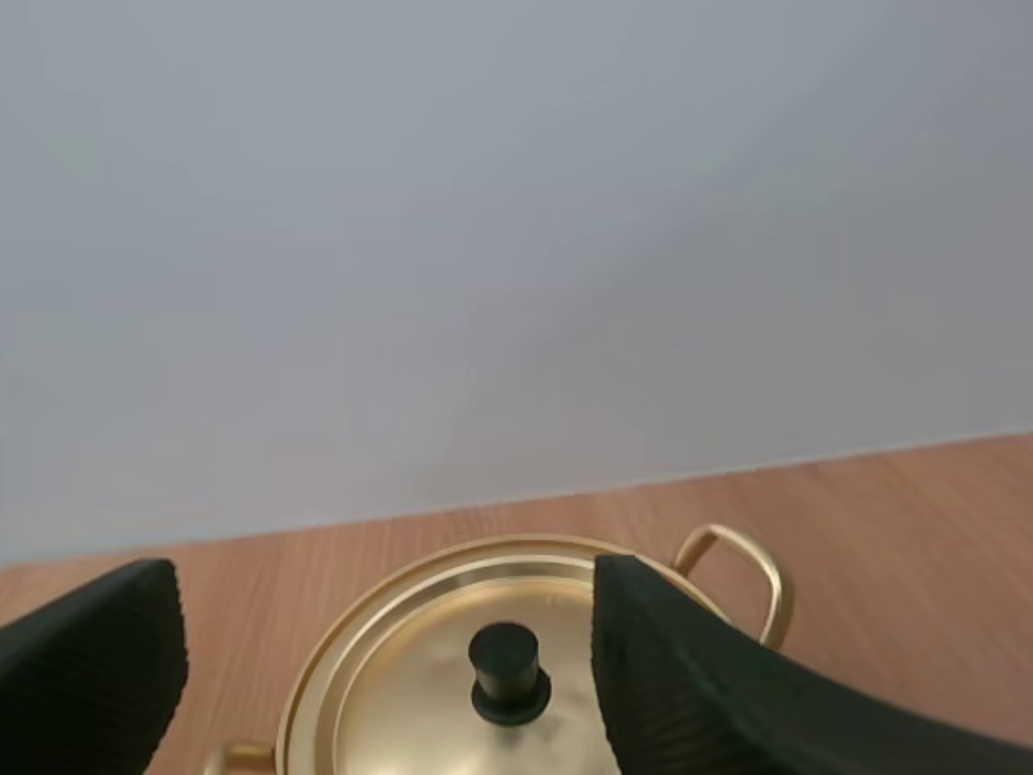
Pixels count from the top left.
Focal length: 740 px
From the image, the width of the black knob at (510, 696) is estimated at 2.2cm.
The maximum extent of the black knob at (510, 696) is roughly 3.2cm.
